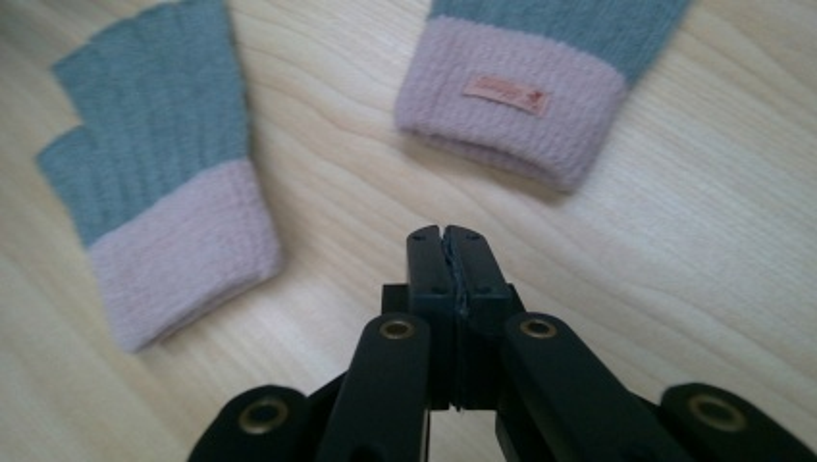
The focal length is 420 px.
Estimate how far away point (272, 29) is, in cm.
20.4
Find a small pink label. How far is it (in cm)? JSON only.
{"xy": [494, 89], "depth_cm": 16.3}
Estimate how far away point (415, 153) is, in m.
0.181
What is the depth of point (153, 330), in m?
0.169
